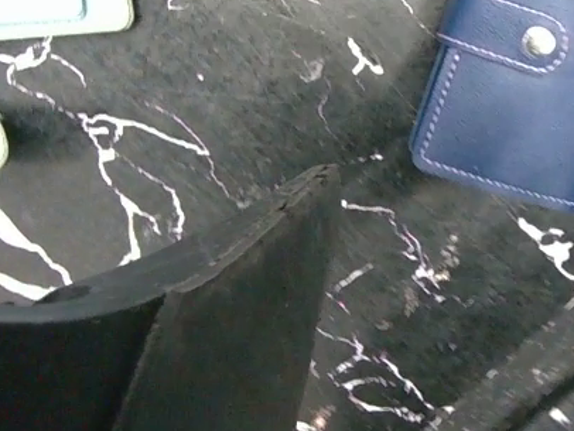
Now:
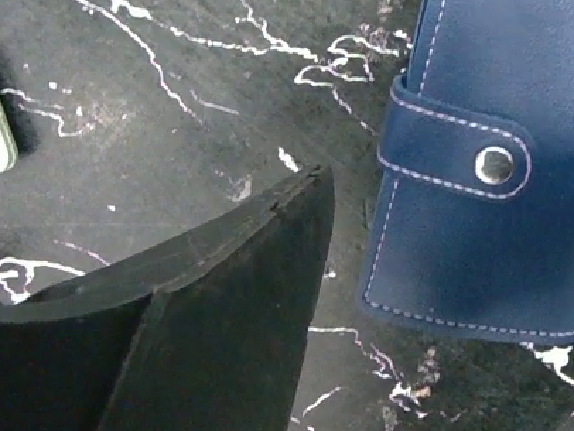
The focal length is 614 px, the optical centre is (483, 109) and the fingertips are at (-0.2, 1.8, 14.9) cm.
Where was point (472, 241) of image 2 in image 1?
[512, 107]
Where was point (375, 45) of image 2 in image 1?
out of view
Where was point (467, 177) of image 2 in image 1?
[515, 51]
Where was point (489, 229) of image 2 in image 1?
[528, 97]
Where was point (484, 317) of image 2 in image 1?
[514, 180]
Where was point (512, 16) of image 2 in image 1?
out of view
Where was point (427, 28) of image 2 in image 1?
out of view
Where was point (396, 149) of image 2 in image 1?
[459, 26]
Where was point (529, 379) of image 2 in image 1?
[533, 270]
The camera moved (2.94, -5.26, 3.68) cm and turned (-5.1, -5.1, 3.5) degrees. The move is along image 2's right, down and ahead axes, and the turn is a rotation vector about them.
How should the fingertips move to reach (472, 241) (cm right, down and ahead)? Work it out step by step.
In image 1: (512, 107)
Lens distortion: small
Corrected for the turn = (512, 107) rotated by (5.1, 5.1, -3.5) degrees = (566, 48)
Parallax in y = 48 - 241 = -193 px
Pixels from centre = 48 - 109 = -61 px
Depth = (focal length * move down - pixels from centre * move ahead) / parallax = (614 * (-5.26) - (-61) * 3.68) / (-193) = (-3229.64 - (-224.48)) / (-193) = -3005.16 / (-193) = 15.6 cm
Right of the camera = (x - centre x) * depth / focal length = (472 - 483) * 15.6 / 614 = -0.3 cm
Down from the camera = (y - centre y) * depth / focal length = (241 - 109) * 15.6 / 614 = 3.4 cm
From the fingertips = (right, down, depth) - fingertips = (-0.3, 3.4, 15.6) - (-0.2, 1.8, 14.9) = (-0.1, 1.6, 0.7) cm
Between the fingers? maybe
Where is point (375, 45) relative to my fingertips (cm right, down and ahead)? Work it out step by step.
In image 1: out of view, so can't triangulate
Depth by eye ≈ 17.1 cm
Right of the camera = (x - centre x) * depth / focal length = (375 - 483) * 17.1 / 614 = -3.0 cm
Down from the camera = (y - centre y) * depth / focal length = (45 - 109) * 17.1 / 614 = -1.8 cm
From the fingertips = (right, down, depth) - fingertips = (-3.0, -1.8, 17.1) - (-0.2, 1.8, 14.9) = (-2.8, -3.6, 2.2) cm
Between the fingers? no
